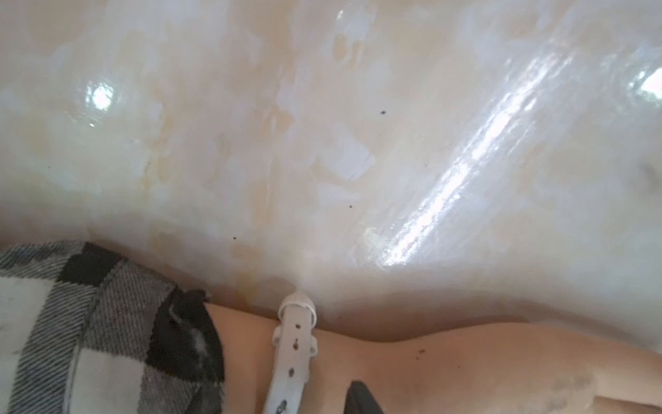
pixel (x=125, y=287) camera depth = 0.11 m.
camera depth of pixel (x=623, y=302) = 0.14 m.
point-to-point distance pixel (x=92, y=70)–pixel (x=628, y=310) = 0.20 m.
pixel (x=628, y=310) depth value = 0.15 m.
